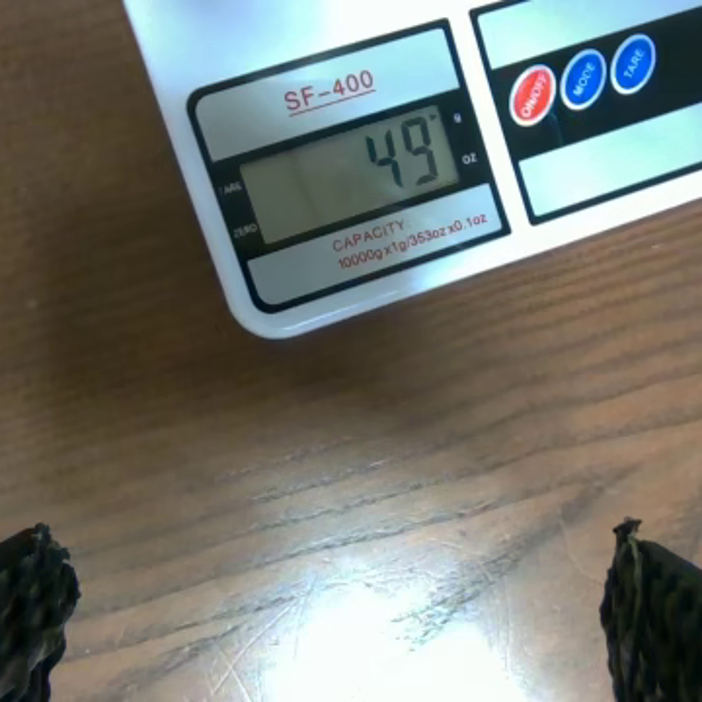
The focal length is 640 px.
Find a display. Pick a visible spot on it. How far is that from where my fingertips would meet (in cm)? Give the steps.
Where the fingertips would meet: at (337, 576), depth: about 9.5 cm
Display: at (381, 164), depth: about 15.4 cm
Forward = object depth - fingertip depth = 15.4 - 9.5 = 5.9 cm
Right of the fingertips: about 1.0 cm
Down from the fingertips: about -7.9 cm
Straight-line distance = sqrt(forward^2 + right^2 + down^2) = sqrt(5.9^2 + 1.0^2 + (-7.9)^2) = 9.9 cm
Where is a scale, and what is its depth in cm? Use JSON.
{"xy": [414, 139], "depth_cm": 15.4}
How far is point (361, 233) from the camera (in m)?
0.155
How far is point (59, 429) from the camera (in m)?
0.160
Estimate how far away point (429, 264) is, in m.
0.159
